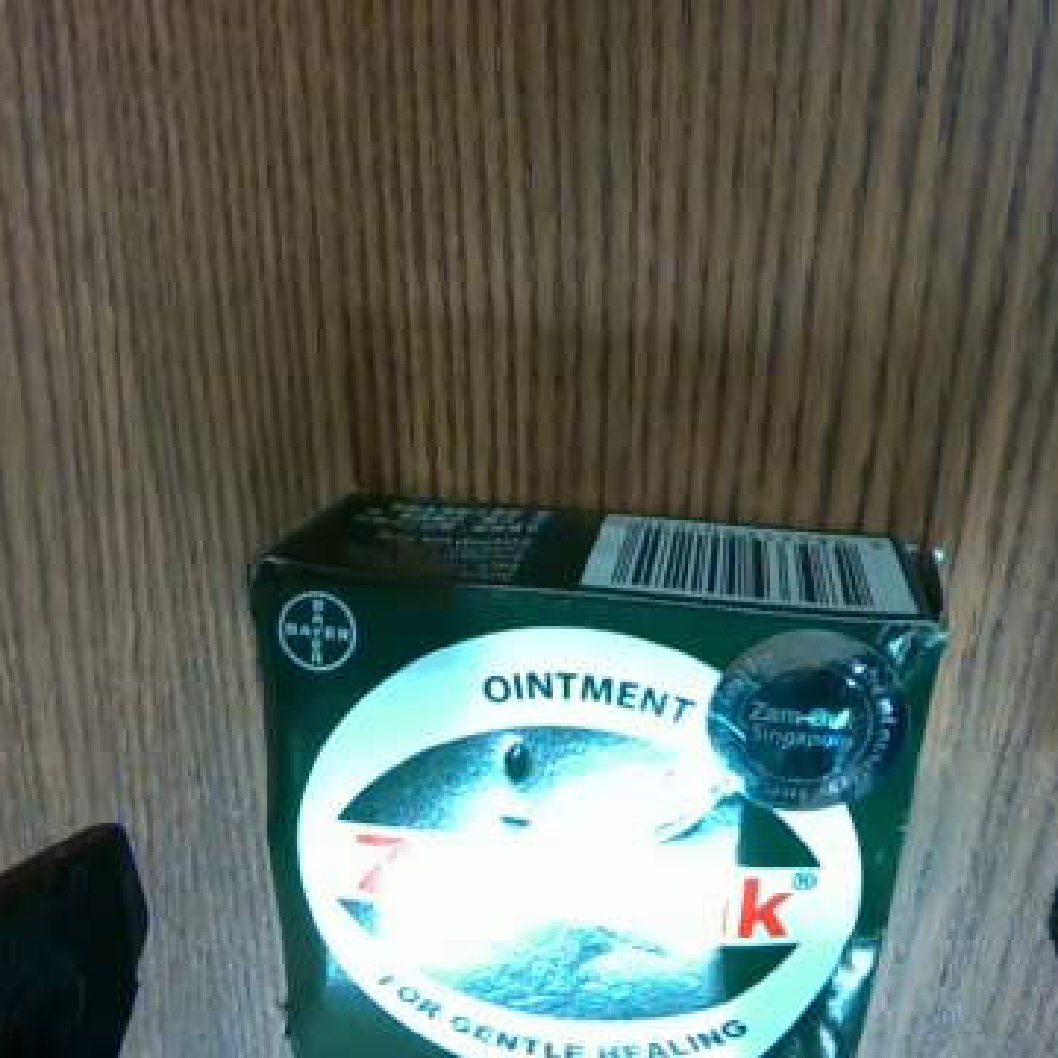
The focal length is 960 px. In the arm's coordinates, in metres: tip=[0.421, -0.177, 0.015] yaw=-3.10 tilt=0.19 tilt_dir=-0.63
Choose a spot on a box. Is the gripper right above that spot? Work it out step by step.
Box: at (595, 703)
Spot straight below the gripper: (621, 875)
Offset right in the picture: about -0.002 m
Offset up in the picture: about 0.019 m
Picture right, in the arm's axes = (cos(yaw), sin(yaw)) = (cos(-3.10), sin(-3.10)) = (-0.999, -0.042)
Picture up, in the arm's axes = (-sin(yaw), cos(yaw)) = (0.042, -0.999)
Move = offset right * picture right + offset up * picture up = -0.002 * (-0.999, -0.042) + 0.019 * (0.042, -0.999) = (0.003, -0.019) m
New position = tip + move = (0.421, -0.177) + (0.003, -0.019) = (0.424, -0.196) m
Distance to move = sqrt(0.003^2 + (-0.019)^2) = 0.019 m
Lined up (within 0.02 m)? 0.019 < 0.02, so yes
